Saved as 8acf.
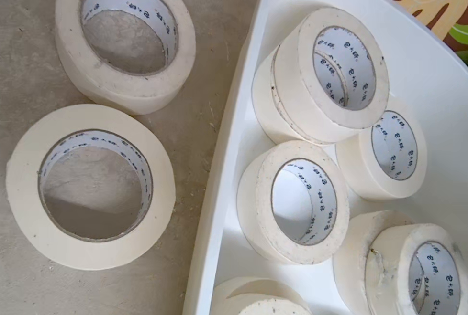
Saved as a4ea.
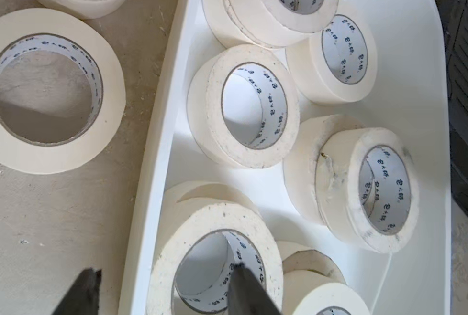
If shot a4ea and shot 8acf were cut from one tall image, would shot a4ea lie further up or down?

Down.

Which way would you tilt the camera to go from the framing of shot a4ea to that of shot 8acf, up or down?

Up.

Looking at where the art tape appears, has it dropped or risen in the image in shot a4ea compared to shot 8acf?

Risen.

